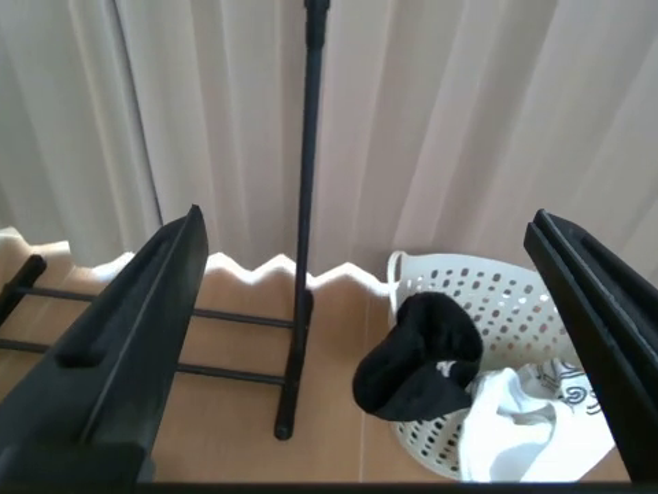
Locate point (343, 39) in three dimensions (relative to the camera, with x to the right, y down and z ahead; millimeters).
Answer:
(27, -385, 819)

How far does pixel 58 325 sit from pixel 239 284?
1.524ft

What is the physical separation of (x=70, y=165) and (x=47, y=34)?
29.6cm

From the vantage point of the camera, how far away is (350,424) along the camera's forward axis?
100.8 centimetres

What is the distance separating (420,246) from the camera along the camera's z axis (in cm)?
120.6

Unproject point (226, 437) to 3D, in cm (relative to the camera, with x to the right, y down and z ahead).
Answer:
(-22.1, 41.3, 96.3)

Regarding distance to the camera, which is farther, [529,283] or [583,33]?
[529,283]

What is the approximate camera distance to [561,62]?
828 millimetres

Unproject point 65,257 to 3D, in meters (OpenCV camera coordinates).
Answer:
(-0.763, 0.030, 1.286)

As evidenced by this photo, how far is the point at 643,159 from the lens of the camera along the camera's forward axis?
3.137ft

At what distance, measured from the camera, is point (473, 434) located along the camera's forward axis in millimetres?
690

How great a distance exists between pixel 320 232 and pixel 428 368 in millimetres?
562

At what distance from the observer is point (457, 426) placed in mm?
765

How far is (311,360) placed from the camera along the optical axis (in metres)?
1.123

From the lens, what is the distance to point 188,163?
41.82 inches

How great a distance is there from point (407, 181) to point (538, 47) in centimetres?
37.8

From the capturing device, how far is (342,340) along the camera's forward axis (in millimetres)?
1176

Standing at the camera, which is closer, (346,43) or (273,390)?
(346,43)

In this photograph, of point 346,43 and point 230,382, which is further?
point 230,382

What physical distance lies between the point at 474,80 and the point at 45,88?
34.83 inches

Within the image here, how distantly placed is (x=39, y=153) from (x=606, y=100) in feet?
4.151
